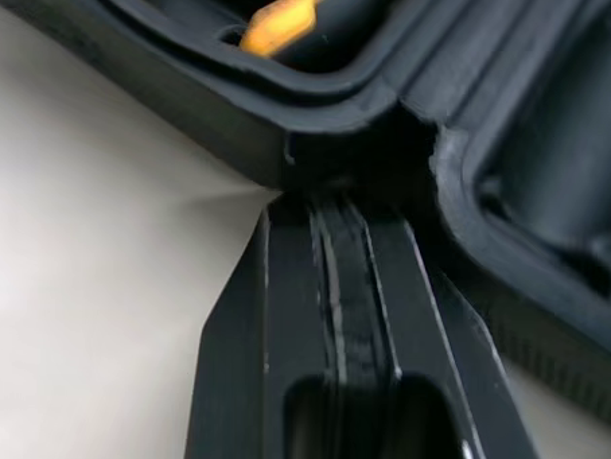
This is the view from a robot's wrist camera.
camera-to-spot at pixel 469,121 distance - 2.9 in
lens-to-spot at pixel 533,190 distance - 3.3 in
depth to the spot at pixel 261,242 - 2.8 in
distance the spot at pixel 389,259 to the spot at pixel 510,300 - 0.7 in
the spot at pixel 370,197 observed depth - 3.2 in
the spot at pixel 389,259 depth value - 2.7 in
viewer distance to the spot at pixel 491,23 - 3.2 in
